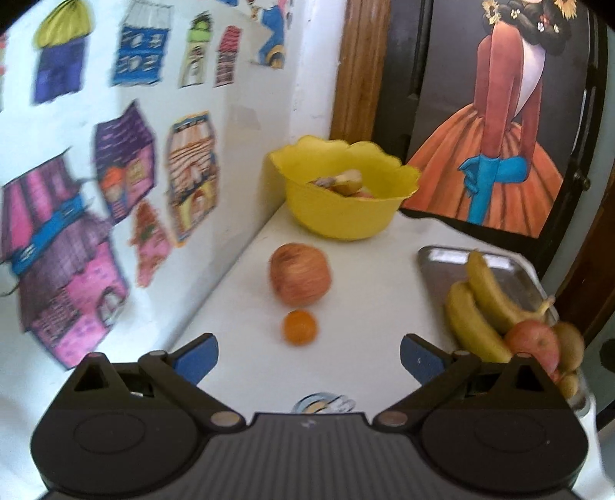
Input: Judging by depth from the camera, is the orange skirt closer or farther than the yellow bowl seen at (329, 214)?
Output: farther
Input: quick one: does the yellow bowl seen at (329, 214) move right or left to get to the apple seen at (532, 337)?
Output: right
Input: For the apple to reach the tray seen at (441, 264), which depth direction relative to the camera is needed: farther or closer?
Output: farther
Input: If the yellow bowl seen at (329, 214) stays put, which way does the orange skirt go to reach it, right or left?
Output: left
